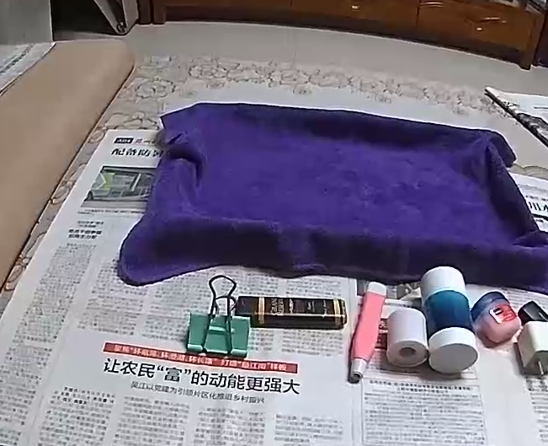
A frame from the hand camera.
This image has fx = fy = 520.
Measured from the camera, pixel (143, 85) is 68 cm away.
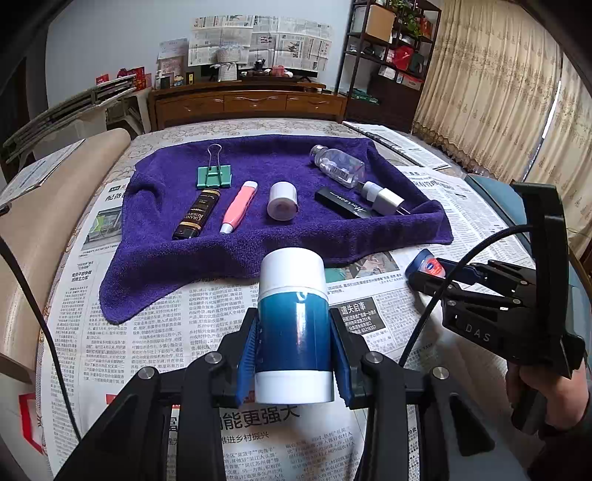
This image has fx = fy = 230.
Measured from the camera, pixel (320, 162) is 30 cm away.
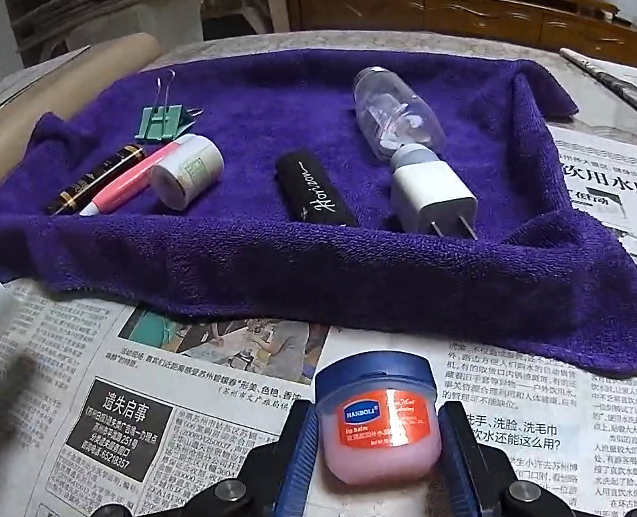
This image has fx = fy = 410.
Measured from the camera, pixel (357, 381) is 11 cm away.
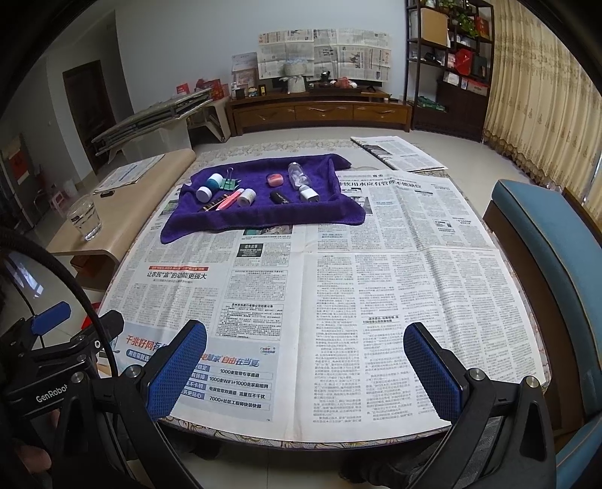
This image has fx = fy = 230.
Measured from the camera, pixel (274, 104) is 185 cm away.
